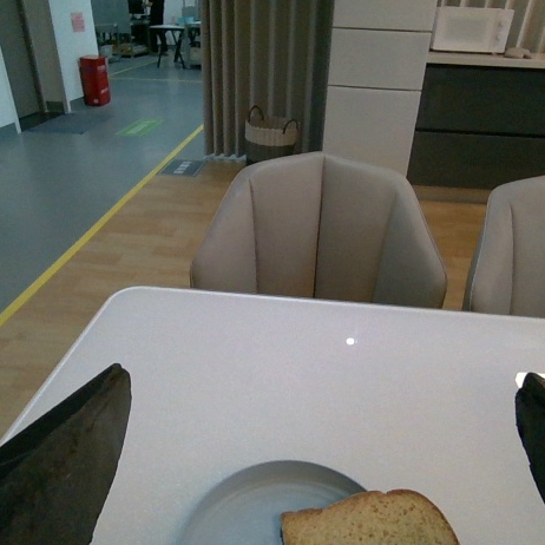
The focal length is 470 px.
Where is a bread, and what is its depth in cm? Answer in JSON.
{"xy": [373, 533], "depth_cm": 39.6}
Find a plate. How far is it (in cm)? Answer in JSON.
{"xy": [243, 513], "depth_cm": 44.8}
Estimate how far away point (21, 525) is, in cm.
6.5
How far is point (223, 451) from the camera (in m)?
0.52
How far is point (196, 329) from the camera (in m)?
0.72
